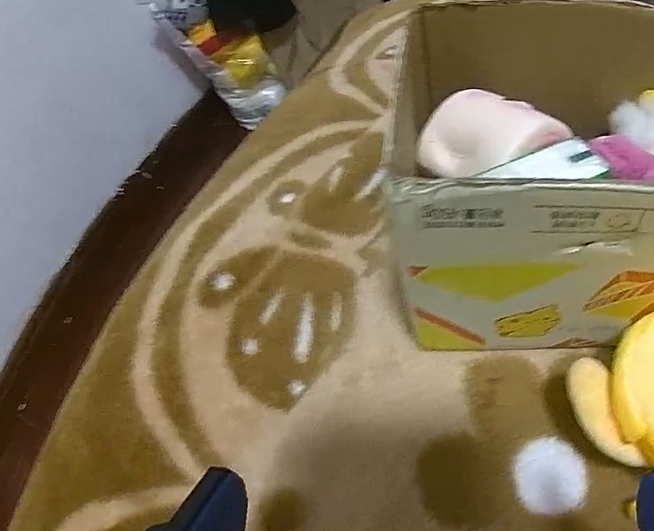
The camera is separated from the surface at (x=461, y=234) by 153mm.
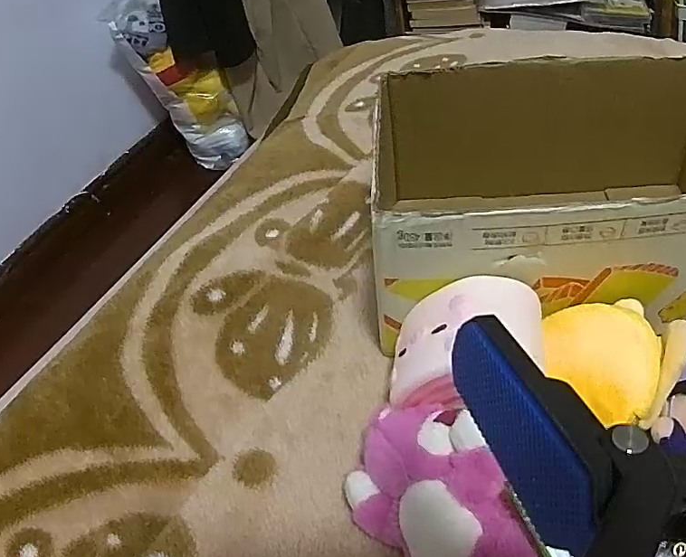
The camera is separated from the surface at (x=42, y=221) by 1091mm.
